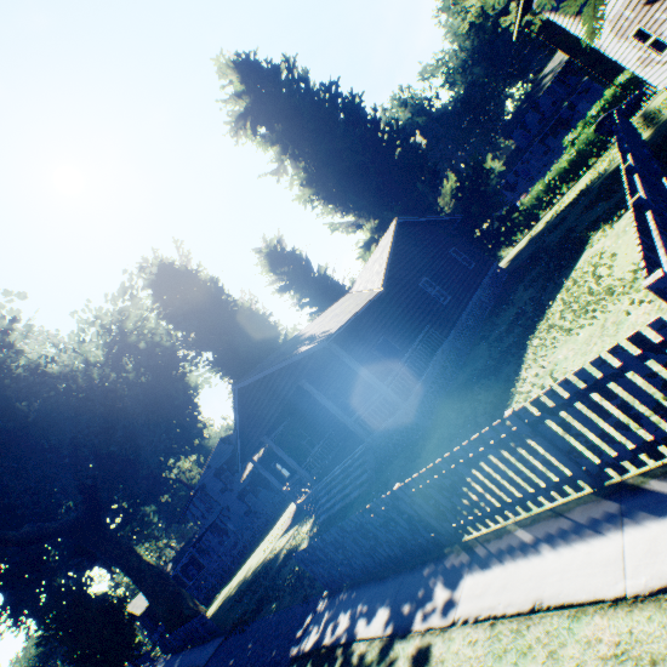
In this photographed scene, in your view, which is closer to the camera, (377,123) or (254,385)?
(254,385)

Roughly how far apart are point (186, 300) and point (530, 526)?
89.0 feet

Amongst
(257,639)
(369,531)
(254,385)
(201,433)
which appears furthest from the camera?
(201,433)

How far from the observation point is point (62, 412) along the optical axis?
79.8 ft

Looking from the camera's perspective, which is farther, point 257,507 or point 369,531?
point 257,507

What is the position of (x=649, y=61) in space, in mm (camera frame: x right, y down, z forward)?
(13340, -11502, 17536)

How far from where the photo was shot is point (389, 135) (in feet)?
85.7

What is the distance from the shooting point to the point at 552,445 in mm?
4596

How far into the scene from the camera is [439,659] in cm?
444

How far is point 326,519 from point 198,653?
35.0 ft

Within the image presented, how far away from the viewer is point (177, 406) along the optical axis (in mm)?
29038

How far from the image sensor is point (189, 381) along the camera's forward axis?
27012mm

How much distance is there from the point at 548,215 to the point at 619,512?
1159 inches

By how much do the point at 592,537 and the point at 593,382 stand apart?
157 cm

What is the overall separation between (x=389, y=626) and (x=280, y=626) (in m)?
6.55

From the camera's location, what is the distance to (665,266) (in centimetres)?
394

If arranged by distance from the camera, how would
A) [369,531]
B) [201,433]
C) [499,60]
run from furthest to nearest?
1. [499,60]
2. [201,433]
3. [369,531]

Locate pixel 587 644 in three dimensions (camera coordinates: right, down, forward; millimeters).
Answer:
(2081, 2559, 3189)

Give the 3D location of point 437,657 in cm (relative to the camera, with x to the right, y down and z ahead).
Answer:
(121, 382, 449)

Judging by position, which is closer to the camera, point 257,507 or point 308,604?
point 308,604

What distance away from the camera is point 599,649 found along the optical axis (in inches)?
121

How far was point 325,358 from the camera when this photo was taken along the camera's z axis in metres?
16.9

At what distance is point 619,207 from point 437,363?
7741 millimetres
